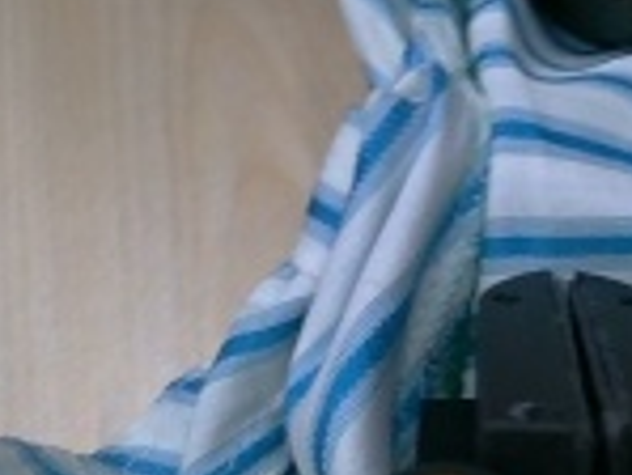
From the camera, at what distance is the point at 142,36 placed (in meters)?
0.18

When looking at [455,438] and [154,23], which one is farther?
[154,23]

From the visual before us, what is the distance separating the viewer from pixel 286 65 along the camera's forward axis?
0.560 ft

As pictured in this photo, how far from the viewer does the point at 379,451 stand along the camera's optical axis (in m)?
0.09

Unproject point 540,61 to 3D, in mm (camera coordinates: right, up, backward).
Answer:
(30, 24, -122)

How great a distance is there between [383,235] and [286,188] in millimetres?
56

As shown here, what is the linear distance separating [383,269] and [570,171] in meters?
0.03

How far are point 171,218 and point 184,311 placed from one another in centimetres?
1.8

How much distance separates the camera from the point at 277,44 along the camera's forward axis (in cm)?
17.4

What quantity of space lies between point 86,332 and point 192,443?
0.06 metres

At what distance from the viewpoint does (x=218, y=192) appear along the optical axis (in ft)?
0.52

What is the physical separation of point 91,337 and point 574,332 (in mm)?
86

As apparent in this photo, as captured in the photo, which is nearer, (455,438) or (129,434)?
(455,438)

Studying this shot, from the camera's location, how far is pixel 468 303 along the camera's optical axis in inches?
4.13

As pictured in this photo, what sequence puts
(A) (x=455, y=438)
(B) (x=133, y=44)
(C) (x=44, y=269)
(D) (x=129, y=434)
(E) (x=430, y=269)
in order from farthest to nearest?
(B) (x=133, y=44), (C) (x=44, y=269), (D) (x=129, y=434), (E) (x=430, y=269), (A) (x=455, y=438)

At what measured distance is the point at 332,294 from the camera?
0.328 ft

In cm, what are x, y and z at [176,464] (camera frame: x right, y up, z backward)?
(-1.4, -2.4, -10.0)

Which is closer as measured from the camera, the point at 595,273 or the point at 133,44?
the point at 595,273

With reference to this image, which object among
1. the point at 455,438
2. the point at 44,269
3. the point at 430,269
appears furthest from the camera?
the point at 44,269

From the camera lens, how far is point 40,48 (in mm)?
190

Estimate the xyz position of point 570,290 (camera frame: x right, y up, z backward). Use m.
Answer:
(0.027, -0.006, -0.095)

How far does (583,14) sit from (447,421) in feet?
0.22

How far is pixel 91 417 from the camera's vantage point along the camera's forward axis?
0.464 feet
